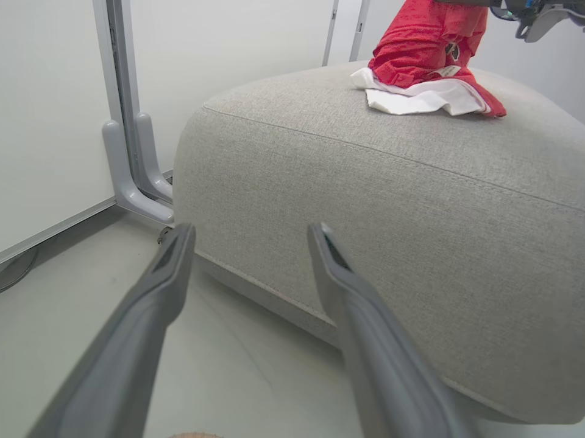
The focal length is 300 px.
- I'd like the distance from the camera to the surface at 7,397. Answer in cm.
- Approximately 33.8 cm
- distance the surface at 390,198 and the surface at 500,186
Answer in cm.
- Approximately 8.7 cm
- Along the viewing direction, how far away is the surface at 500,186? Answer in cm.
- Approximately 26.2 cm
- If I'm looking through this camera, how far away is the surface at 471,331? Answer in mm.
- Approximately 295 mm
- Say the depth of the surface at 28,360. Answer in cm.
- Approximately 38.1 cm
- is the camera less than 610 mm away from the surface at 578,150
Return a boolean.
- True
